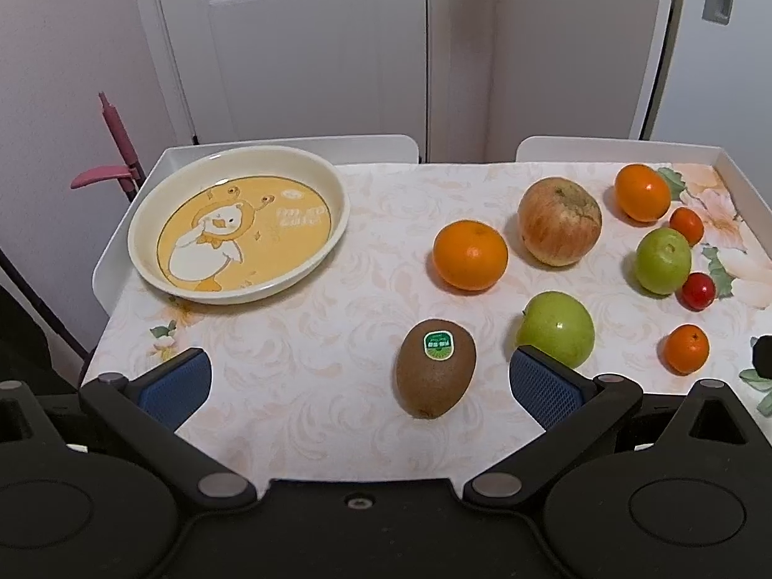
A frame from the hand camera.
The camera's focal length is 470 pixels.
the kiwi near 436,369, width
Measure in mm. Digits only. 51
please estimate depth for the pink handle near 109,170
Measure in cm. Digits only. 60.8
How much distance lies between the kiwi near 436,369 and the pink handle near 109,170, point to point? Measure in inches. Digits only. 22.3
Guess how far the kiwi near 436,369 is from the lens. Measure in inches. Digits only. 11.0
